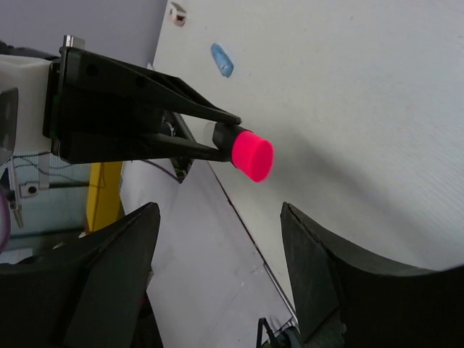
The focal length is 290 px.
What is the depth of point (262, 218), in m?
0.463
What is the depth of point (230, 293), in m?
0.544
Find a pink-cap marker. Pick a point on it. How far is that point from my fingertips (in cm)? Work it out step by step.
Where the fingertips would meet: pixel (220, 209), depth ≈ 14.9 cm
Pink-cap marker: pixel (251, 151), depth ≈ 16.7 cm
Forward = object depth - fingertip depth = 16.7 - 14.9 = 1.8 cm
Right of the fingertips ≈ 1.8 cm
Down from the fingertips ≈ -3.2 cm
Distance = √(forward² + right² + down²) = √(1.8² + 1.8² + (-3.2)²) = 4.1 cm
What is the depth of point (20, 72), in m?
0.172
